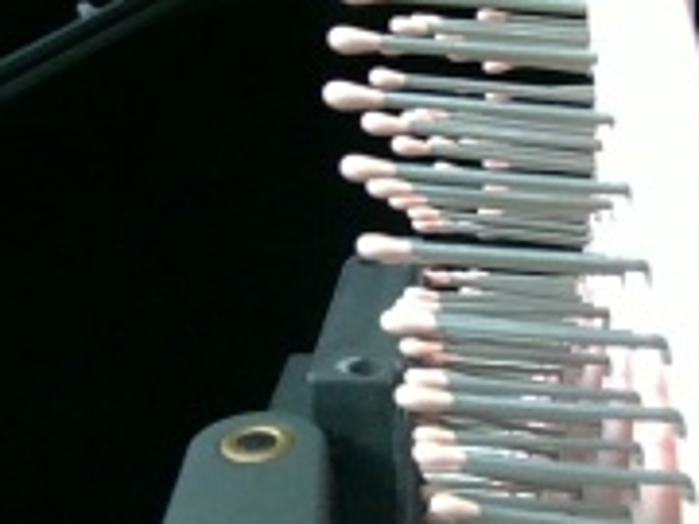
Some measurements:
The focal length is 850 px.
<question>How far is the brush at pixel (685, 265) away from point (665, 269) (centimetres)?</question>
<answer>0.2</answer>
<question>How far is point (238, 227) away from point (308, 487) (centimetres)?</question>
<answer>104.7</answer>
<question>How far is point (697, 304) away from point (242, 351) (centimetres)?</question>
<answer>108.1</answer>
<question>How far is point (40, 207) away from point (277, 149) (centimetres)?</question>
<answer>29.2</answer>
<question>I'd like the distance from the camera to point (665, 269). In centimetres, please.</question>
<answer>6.6</answer>
